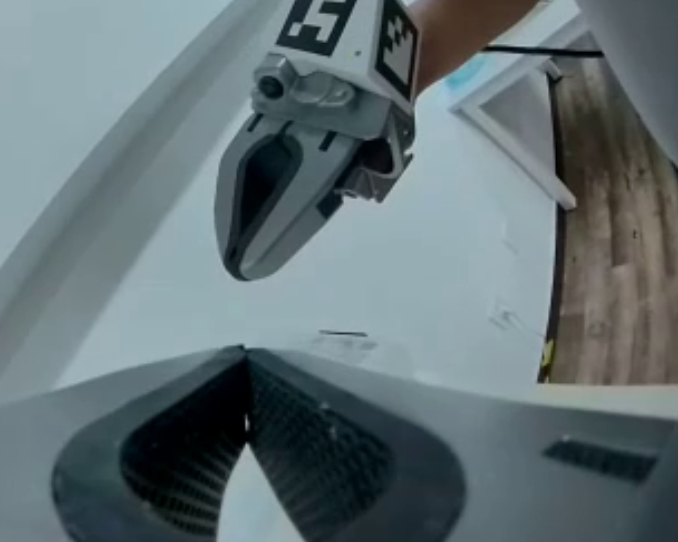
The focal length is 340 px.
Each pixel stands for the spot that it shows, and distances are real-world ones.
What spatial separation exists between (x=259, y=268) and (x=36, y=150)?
459 mm

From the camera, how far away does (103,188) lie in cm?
54.6

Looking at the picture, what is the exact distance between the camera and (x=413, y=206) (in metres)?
0.916

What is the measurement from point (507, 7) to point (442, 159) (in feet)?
2.591

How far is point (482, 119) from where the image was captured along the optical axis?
1101 millimetres

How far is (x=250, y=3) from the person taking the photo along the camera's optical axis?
708 mm

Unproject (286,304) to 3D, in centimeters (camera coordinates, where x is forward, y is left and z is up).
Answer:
(71.6, 10.7, -7.2)

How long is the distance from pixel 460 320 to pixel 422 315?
0.137 metres

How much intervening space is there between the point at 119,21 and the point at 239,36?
0.392 meters

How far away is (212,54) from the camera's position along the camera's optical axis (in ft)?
2.254

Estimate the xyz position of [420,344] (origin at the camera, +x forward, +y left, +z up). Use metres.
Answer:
(0.874, -0.200, -0.182)

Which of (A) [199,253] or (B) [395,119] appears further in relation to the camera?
(A) [199,253]

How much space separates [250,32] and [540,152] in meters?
1.237

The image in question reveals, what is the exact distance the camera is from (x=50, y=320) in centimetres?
48.8

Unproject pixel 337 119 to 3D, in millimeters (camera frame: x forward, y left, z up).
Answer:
(182, -2, 86)

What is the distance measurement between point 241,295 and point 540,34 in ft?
3.433

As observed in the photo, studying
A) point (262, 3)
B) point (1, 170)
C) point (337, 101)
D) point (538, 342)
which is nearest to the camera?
point (337, 101)

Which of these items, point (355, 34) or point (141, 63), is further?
point (141, 63)

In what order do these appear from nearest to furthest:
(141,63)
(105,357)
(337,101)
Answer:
(337,101) < (141,63) < (105,357)

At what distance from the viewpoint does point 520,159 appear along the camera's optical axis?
3.949 feet

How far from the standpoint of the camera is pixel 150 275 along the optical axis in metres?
0.590

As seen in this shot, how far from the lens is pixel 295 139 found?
192 mm
